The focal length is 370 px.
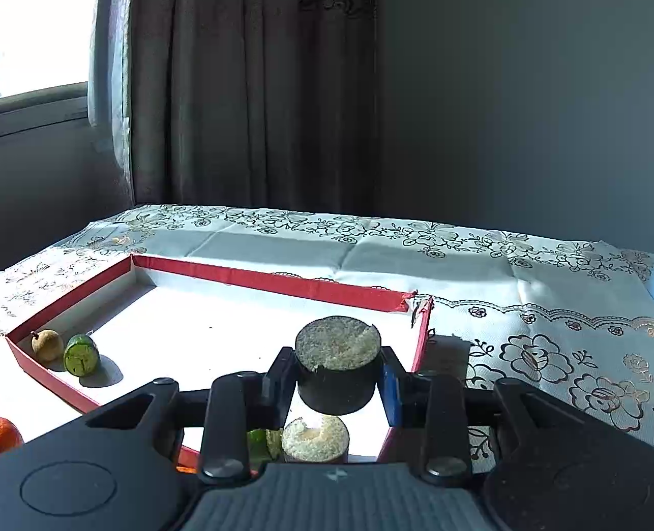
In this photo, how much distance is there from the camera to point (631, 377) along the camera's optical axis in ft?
0.788

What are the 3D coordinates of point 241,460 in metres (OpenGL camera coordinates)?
(-0.015, -0.035, -0.061)

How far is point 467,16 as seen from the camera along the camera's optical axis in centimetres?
98.6

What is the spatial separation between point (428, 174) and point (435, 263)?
0.860 meters

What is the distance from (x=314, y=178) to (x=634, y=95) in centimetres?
107.2

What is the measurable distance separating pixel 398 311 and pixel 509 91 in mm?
1044

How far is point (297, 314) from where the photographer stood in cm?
33.9

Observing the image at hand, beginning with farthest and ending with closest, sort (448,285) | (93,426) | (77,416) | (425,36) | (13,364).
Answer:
1. (425,36)
2. (448,285)
3. (13,364)
4. (77,416)
5. (93,426)

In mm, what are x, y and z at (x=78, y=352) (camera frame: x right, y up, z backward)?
(-194, -67, -245)

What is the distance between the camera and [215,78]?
770 millimetres

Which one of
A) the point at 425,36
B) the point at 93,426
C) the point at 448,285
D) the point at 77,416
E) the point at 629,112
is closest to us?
the point at 93,426

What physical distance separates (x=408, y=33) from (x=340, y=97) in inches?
13.62

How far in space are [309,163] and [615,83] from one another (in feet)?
3.311

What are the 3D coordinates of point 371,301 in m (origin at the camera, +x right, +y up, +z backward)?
(0.038, -0.030, -0.323)

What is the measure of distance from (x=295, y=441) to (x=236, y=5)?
3.066 ft

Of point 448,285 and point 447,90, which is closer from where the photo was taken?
point 448,285

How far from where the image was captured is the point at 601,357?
0.887 feet

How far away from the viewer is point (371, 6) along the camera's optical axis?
3.587 ft

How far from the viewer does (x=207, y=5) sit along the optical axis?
68.4 cm

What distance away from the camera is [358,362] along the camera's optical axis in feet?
0.369

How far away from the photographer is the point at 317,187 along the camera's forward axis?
3.838 feet

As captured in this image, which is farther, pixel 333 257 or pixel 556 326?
pixel 333 257

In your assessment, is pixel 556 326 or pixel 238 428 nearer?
pixel 238 428
